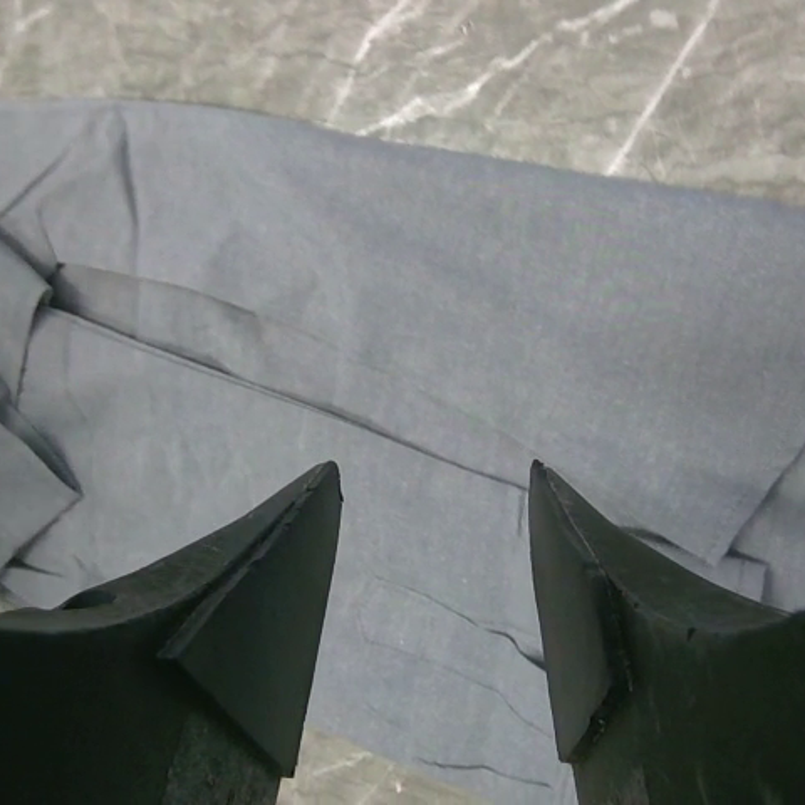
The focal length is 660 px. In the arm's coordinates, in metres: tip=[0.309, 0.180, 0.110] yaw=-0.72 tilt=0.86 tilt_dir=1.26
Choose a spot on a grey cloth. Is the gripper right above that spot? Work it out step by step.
Grey cloth: at (285, 294)
Spot straight below the gripper: (554, 423)
Gap right in the picture ≈ -0.114 m
Gap up in the picture ≈ 0.048 m
Picture right, in the arm's axes = (cos(yaw), sin(yaw)) = (cos(-0.72), sin(-0.72)) = (0.752, -0.659)
Picture up, in the arm's axes = (-sin(yaw), cos(yaw)) = (0.659, 0.752)
Move = gap right * picture right + gap up * picture up = -0.114 * (0.752, -0.659) + 0.048 * (0.659, 0.752) = (-0.054, 0.111) m
Goal = tip + move = (0.309, 0.180) + (-0.054, 0.111) = (0.255, 0.291) m
Distance to move = sqrt((-0.054)^2 + 0.111^2) = 0.123 m
Lined up (within 0.02 m)? 0.123 >= 0.02, so no
